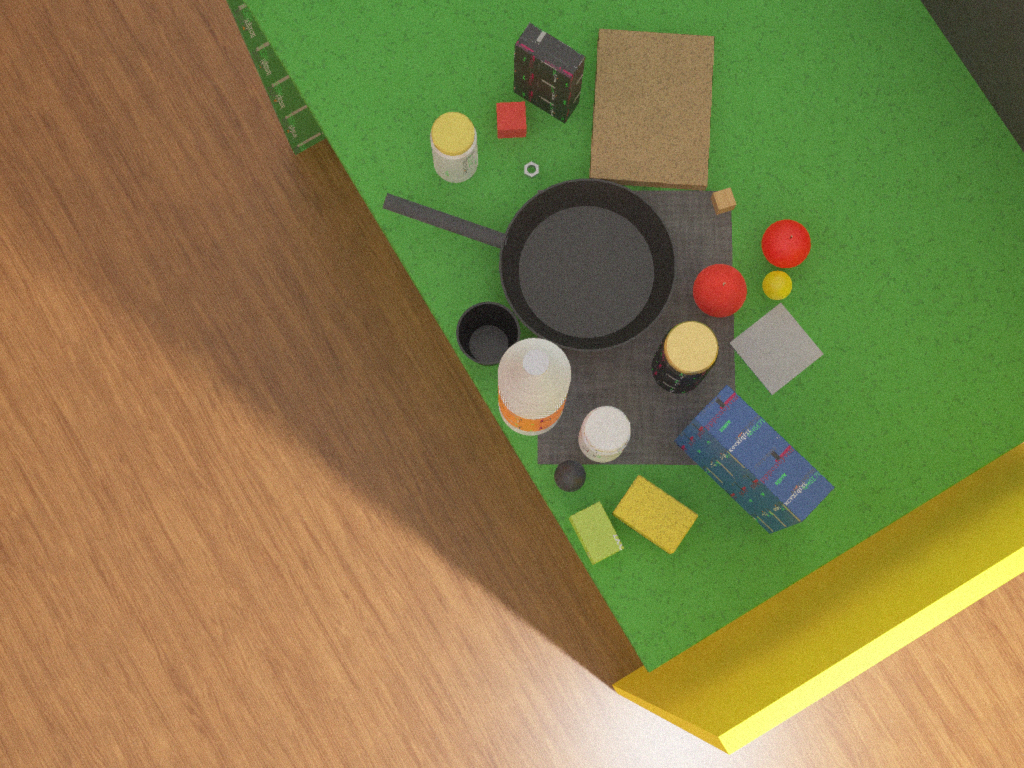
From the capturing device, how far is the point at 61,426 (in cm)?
295.8

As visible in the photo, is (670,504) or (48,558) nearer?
(670,504)

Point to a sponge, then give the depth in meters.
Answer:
[654, 514], 1.958 meters

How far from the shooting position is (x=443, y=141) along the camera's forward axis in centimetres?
194.3

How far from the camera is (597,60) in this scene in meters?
2.07

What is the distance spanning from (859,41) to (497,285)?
0.62m

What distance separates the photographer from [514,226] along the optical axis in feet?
6.62

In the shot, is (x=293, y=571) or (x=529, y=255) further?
(x=293, y=571)

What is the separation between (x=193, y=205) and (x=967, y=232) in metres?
1.61

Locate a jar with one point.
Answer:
[685,357]

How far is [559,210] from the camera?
6.748ft

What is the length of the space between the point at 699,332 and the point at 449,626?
1.21m

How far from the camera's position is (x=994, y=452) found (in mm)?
2010

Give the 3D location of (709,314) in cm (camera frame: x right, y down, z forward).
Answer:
(26.6, -9.4, 200.5)

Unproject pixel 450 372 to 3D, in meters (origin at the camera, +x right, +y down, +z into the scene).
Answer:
(-0.123, -0.023, 2.980)

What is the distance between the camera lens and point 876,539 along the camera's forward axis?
2.56 m

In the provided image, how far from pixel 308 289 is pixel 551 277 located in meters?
1.07

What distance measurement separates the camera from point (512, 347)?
5.866 feet
